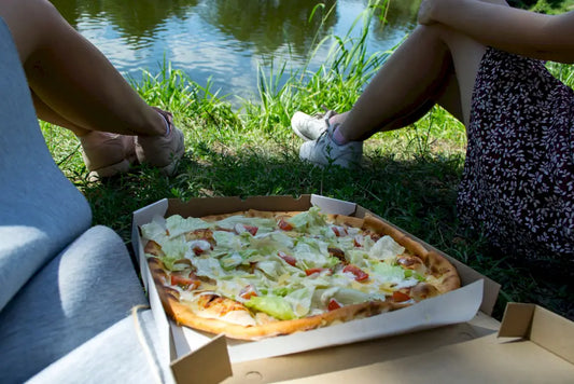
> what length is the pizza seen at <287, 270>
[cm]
around 33.7 centimetres
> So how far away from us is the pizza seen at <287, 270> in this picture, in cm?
Looks like 84.4 centimetres.
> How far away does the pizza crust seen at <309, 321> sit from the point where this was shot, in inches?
The pizza crust seen at <309, 321> sits about 29.3 inches away.
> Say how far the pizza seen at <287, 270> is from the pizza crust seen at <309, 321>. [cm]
About 11.0 centimetres apart.
